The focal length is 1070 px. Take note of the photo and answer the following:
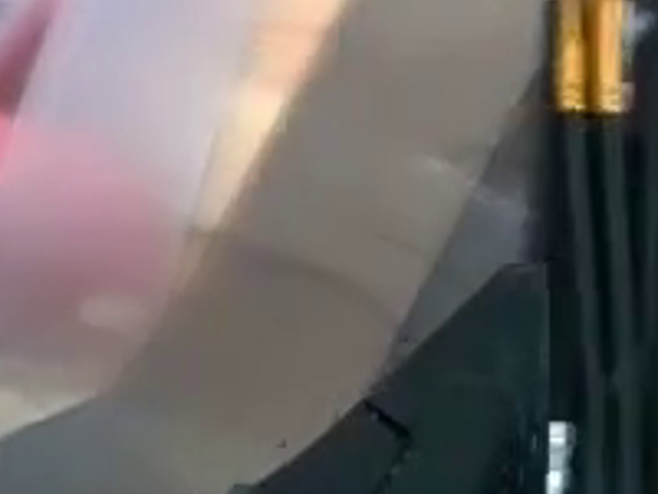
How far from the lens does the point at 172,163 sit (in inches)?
9.75

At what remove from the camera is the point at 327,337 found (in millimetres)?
232

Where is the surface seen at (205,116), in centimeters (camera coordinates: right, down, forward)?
(-2.7, -3.0, 25.6)

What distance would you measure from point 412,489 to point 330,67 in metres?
0.19

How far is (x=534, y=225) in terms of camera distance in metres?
0.21

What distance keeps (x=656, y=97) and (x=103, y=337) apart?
129 mm

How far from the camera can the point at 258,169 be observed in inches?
10.01

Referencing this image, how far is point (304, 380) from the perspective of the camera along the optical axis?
0.23 meters

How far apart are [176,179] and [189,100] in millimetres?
18

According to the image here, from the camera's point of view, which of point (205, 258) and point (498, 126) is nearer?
point (498, 126)

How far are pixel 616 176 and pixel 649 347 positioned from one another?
0.03m

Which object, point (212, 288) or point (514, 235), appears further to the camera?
point (212, 288)

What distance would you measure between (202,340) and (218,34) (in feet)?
0.23

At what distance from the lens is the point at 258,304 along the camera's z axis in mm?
244

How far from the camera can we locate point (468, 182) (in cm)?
22.1

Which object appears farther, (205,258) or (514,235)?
(205,258)

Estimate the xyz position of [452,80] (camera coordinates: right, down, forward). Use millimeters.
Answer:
(26, -36, 229)

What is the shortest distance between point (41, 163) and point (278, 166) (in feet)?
0.18

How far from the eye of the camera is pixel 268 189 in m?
0.25

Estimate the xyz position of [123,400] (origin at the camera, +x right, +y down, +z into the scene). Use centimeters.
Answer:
(-4.4, 3.3, 25.8)

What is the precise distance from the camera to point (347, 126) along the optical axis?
243mm
